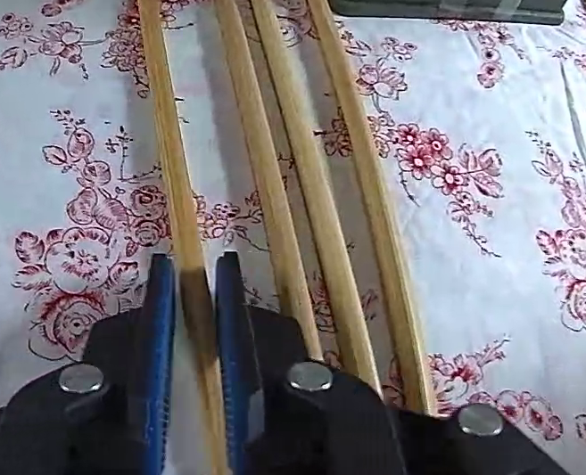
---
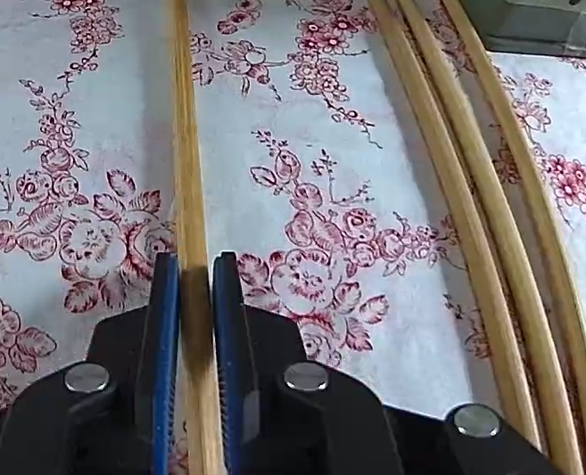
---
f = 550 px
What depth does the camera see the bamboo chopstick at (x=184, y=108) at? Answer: 15.1 cm
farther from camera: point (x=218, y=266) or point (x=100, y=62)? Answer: Point (x=100, y=62)
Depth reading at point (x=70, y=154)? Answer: 13.8 cm
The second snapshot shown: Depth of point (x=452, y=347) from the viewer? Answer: 13.6 cm
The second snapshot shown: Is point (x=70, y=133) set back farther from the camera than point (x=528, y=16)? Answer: No
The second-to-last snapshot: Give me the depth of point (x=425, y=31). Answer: 19.6 cm
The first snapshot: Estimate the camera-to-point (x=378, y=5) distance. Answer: 19.2 cm
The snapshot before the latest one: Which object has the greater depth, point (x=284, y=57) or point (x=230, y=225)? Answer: Point (x=284, y=57)
